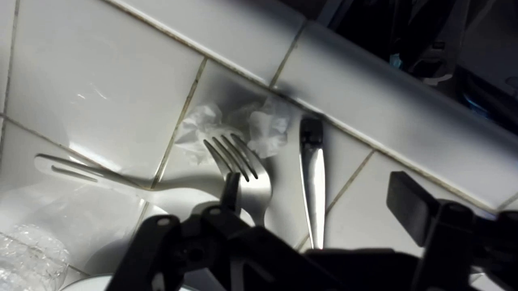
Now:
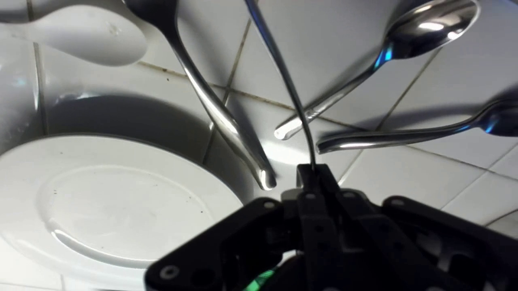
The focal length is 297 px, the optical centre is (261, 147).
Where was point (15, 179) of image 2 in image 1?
out of view
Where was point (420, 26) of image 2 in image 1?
hidden
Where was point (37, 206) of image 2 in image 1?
out of view
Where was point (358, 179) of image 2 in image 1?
out of view
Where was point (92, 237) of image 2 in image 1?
out of view
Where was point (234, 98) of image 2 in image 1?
hidden
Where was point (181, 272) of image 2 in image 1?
on the gripper
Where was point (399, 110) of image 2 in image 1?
out of view
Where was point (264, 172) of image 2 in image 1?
out of view
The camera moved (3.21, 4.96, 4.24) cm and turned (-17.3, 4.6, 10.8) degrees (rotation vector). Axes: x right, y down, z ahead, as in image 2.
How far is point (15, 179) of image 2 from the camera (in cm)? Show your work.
In image 1: out of view, so can't triangulate
Estimated depth ~ 21.1 cm
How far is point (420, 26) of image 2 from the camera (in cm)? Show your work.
In image 1: hidden, so can't triangulate
Estimated depth ~ 15.2 cm
